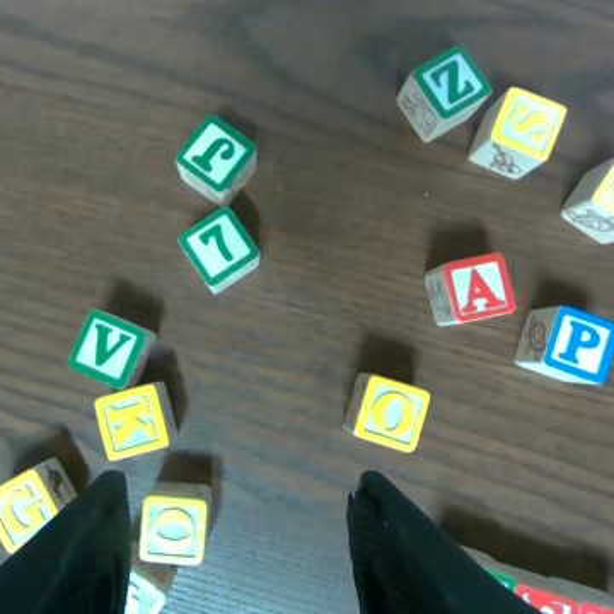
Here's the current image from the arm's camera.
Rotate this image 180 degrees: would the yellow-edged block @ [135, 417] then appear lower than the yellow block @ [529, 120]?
no

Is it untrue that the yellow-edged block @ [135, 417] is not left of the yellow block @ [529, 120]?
yes

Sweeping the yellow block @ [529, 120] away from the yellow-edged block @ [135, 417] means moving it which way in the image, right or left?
right

